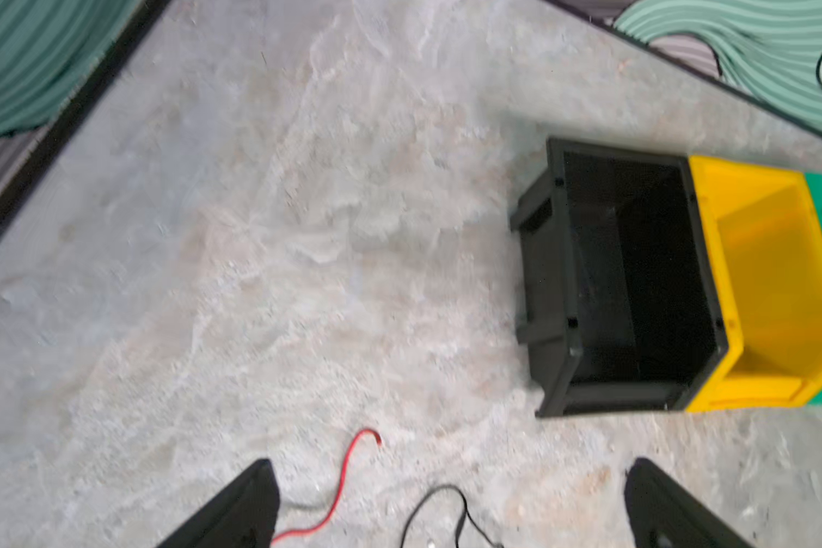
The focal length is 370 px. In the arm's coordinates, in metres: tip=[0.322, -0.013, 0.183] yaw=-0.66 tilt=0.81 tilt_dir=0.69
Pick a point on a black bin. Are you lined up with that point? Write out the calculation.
Black bin: at (623, 335)
Where the gripper would land if lowered vertically: (391, 424)
Error right in the picture ≈ 0.196 m
Error up in the picture ≈ 0.062 m
Picture right, in the arm's axes = (cos(yaw), sin(yaw)) = (cos(-0.66), sin(-0.66)) = (0.790, -0.613)
Picture up, in the arm's axes = (-sin(yaw), cos(yaw)) = (0.613, 0.790)
Move = error right × picture right + error up × picture up = 0.196 × (0.790, -0.613) + 0.062 × (0.613, 0.790) = (0.193, -0.071) m
New position = tip + move = (0.322, -0.013) + (0.193, -0.071) = (0.515, -0.084) m
Length of the move = √(0.193² + (-0.071)²) = 0.206 m
Lined up (within 0.02 m)? 0.206 ≥ 0.02, so no
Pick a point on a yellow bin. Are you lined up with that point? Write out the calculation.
Yellow bin: at (786, 317)
Where the gripper would land if lowered vertically: (391, 424)
Error right in the picture ≈ 0.326 m
Error up in the picture ≈ 0.074 m
Picture right, in the arm's axes = (cos(yaw), sin(yaw)) = (cos(-0.66), sin(-0.66)) = (0.790, -0.613)
Picture up, in the arm's axes = (-sin(yaw), cos(yaw)) = (0.613, 0.790)
Move = error right × picture right + error up × picture up = 0.326 × (0.790, -0.613) + 0.074 × (0.613, 0.790) = (0.303, -0.141) m
New position = tip + move = (0.322, -0.013) + (0.303, -0.141) = (0.625, -0.154) m
Length of the move = √(0.303² + (-0.141)²) = 0.334 m
Lined up (within 0.02 m)? 0.334 ≥ 0.02, so no
